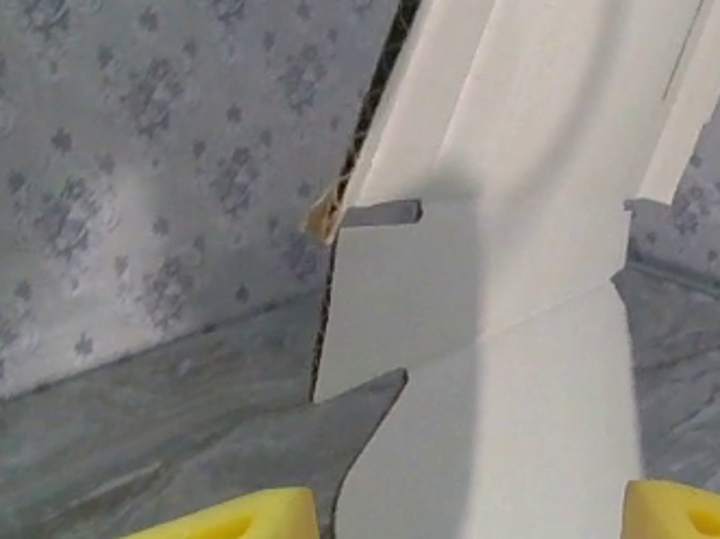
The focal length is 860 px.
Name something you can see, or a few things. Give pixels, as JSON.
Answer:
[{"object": "box", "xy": [507, 342]}]

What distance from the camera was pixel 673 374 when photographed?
0.545 m

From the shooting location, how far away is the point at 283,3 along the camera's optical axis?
572mm

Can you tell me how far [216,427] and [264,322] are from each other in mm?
130

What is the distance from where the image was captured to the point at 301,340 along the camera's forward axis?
58.8 centimetres

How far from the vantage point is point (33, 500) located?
435 mm

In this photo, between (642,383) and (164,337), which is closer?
(642,383)

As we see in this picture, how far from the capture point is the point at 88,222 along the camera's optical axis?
1.726 ft

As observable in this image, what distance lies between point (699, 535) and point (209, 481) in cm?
39.8

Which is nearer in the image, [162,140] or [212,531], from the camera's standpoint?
[212,531]

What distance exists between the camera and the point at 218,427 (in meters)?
0.493

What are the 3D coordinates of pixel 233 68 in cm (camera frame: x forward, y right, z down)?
(56.2, -8.1, -13.2)

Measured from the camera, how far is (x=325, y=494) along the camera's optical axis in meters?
0.438

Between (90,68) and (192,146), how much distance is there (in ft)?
0.279

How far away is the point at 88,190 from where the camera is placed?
1.705 ft

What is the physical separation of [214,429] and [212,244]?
14.7 cm

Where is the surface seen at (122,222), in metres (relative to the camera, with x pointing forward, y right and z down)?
(0.542, -0.144, -0.030)

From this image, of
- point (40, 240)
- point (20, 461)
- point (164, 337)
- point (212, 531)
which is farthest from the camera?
point (164, 337)
